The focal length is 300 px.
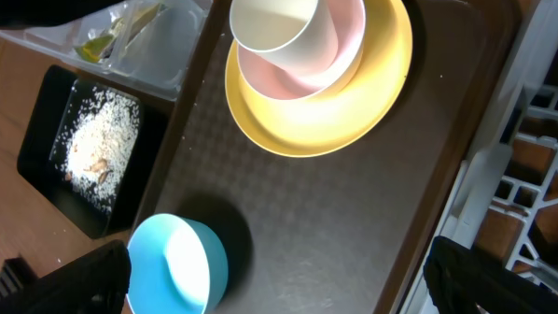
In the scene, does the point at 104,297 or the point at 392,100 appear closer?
the point at 104,297

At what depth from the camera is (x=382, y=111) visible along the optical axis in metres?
0.25

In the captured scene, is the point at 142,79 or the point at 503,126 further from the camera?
the point at 142,79

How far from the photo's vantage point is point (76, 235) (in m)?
0.46

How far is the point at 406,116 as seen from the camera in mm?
257

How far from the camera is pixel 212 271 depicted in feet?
0.93

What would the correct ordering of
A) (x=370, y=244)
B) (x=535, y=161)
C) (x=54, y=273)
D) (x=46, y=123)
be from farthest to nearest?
(x=46, y=123), (x=370, y=244), (x=535, y=161), (x=54, y=273)

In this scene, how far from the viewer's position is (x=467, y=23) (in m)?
0.24

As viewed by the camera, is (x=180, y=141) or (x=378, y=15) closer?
(x=378, y=15)

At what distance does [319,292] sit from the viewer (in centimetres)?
27.2

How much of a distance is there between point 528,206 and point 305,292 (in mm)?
184

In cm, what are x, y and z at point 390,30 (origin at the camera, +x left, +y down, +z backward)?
(-9.7, -11.0, -26.3)

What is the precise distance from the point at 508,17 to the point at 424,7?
62mm

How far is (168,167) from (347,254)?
0.24 metres

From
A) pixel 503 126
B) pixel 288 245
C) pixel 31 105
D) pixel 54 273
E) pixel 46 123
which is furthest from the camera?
pixel 31 105

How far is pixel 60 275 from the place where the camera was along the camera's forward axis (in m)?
0.07

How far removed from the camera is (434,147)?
244 millimetres

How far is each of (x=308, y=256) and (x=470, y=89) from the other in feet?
0.64

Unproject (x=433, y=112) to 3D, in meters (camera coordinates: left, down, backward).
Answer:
(-0.126, -0.036, -0.248)

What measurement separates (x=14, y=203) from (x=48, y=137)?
0.17 m

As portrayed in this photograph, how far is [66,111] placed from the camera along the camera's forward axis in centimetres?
50.5

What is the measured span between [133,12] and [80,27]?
0.17 meters

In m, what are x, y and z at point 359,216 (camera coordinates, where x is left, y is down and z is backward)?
(-0.070, 0.051, -0.264)
